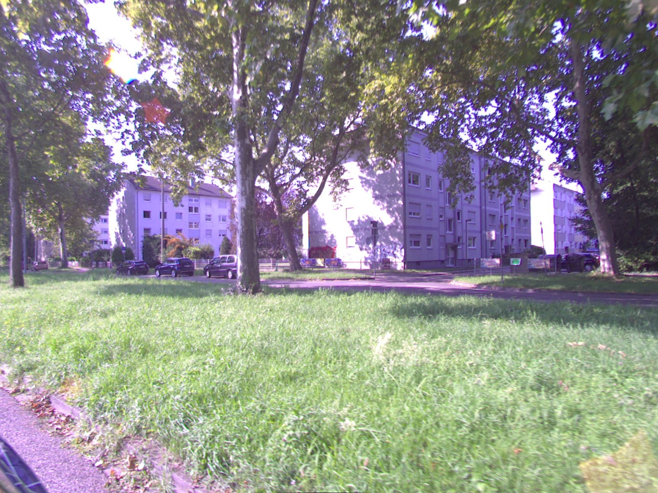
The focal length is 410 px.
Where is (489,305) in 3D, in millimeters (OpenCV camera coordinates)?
(3355, 1189, 8624)

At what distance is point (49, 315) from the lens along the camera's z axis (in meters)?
7.75

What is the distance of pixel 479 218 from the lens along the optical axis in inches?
1860

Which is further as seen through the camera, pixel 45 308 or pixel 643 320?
pixel 45 308

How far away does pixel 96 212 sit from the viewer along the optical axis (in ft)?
190

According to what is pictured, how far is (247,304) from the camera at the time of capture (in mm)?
9068

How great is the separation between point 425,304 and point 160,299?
670 cm

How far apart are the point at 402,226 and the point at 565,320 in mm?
29188

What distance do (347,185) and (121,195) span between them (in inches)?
2055

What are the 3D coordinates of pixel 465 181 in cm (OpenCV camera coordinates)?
(840, -386, 2525)

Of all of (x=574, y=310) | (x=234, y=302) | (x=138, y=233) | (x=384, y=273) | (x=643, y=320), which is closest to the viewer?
(x=643, y=320)

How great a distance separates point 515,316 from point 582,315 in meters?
1.19

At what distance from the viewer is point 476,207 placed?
46.6 meters

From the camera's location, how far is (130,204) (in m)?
67.2

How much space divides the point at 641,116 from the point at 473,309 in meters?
5.21

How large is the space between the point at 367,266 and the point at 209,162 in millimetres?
16585

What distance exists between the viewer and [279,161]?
577 inches

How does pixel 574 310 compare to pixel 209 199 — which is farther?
pixel 209 199

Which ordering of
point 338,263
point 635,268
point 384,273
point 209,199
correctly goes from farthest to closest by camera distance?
point 209,199
point 338,263
point 384,273
point 635,268

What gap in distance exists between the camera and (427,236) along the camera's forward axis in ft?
127

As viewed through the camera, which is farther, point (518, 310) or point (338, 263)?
point (338, 263)

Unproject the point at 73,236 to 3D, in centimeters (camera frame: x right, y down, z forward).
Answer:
(-4535, -171, 7244)

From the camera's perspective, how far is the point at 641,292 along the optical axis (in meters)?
14.4
